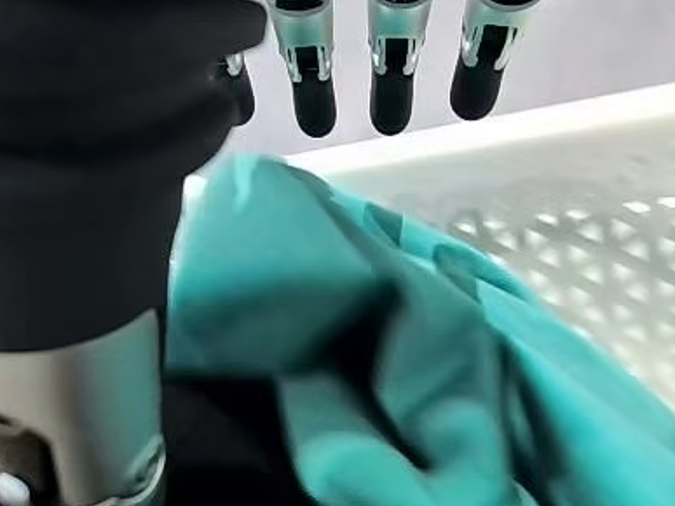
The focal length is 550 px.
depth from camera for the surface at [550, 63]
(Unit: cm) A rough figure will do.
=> approximately 43 cm
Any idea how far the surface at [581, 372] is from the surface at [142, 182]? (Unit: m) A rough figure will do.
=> approximately 0.09 m
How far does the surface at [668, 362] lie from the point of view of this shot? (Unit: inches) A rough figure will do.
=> approximately 10 in
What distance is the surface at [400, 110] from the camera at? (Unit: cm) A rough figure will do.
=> approximately 17 cm
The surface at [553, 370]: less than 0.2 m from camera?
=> yes
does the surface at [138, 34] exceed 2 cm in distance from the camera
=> yes
